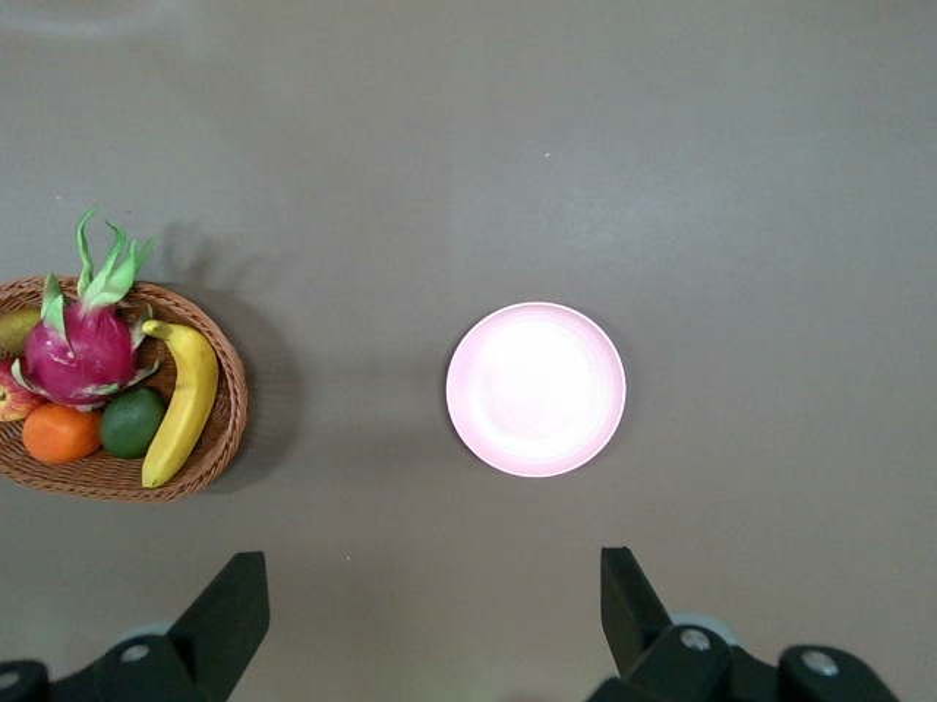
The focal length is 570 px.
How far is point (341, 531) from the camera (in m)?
0.684
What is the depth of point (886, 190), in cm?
59.2
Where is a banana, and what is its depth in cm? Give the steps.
Pixel: (180, 402)
Edges: (178, 469), (182, 324)
Apparent size = √((182 − 178)² + (469 − 324)²) = 145 px
Actual size ≈ 16.3 cm
Depth = focal length × actual size / apparent size = 570 × 16.3 / 145 = 64.1 cm
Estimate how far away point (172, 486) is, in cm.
62.2
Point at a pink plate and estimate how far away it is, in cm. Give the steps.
Pixel: (536, 388)
Edges: (445, 390), (625, 390)
Apparent size = 625 − 445 = 180 px
Actual size ≈ 19.7 cm
Depth = focal length × actual size / apparent size = 570 × 19.7 / 180 = 62.4 cm
